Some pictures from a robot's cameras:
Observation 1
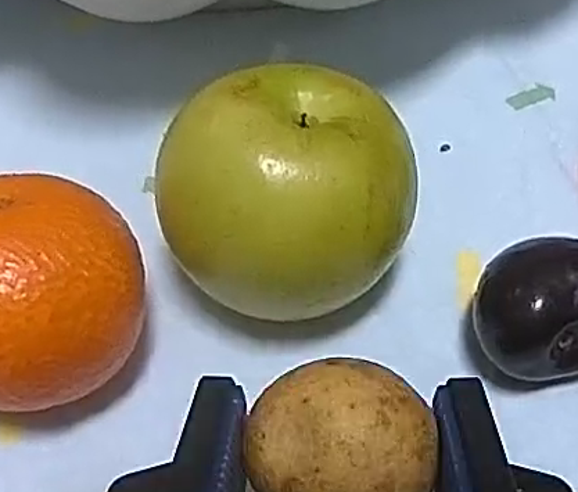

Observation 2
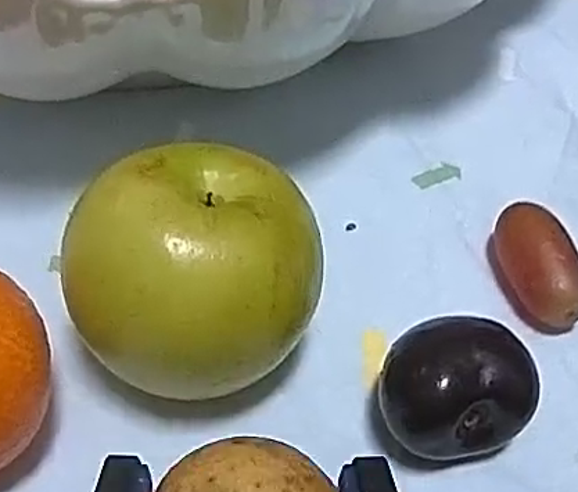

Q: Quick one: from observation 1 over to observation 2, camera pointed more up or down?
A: up
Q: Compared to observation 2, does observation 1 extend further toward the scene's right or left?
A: left
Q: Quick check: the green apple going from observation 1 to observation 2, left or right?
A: left
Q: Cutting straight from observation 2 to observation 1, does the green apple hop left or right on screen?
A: right
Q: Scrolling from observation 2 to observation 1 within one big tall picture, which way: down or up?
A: down
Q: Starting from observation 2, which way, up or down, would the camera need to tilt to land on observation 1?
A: down
